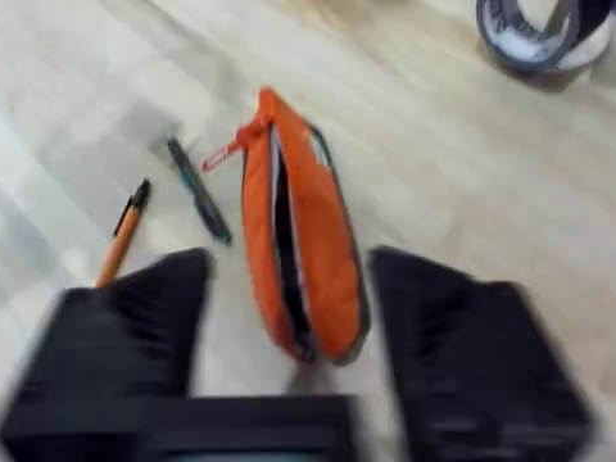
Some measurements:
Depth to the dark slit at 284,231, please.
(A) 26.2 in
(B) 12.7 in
B
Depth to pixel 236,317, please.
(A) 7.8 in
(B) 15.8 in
B
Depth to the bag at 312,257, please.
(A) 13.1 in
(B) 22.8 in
A
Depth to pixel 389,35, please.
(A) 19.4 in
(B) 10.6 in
A
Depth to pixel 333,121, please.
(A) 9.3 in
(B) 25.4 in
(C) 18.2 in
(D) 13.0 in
C
